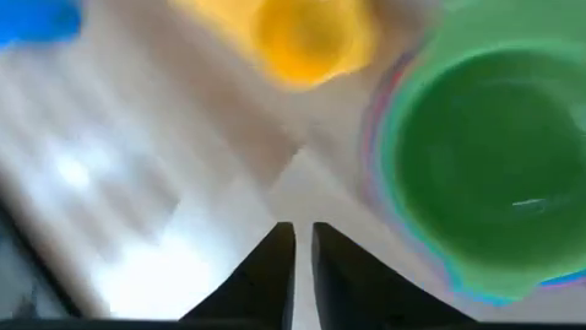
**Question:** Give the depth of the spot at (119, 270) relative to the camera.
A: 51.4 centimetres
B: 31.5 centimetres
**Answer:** B: 31.5 centimetres

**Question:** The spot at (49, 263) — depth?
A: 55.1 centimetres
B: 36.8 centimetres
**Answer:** B: 36.8 centimetres

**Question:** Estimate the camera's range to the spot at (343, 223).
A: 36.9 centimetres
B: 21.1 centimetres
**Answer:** B: 21.1 centimetres

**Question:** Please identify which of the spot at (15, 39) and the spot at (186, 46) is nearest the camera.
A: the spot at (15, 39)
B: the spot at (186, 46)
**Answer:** B: the spot at (186, 46)

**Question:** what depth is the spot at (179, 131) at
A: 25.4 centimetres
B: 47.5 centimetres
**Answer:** A: 25.4 centimetres

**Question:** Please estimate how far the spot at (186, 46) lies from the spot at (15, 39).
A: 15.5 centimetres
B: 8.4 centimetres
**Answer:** A: 15.5 centimetres

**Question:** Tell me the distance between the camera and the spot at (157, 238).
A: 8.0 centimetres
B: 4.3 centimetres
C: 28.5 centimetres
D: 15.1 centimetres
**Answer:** C: 28.5 centimetres

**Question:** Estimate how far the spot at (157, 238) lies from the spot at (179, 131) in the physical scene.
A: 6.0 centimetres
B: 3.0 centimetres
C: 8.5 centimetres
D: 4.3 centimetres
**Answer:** C: 8.5 centimetres

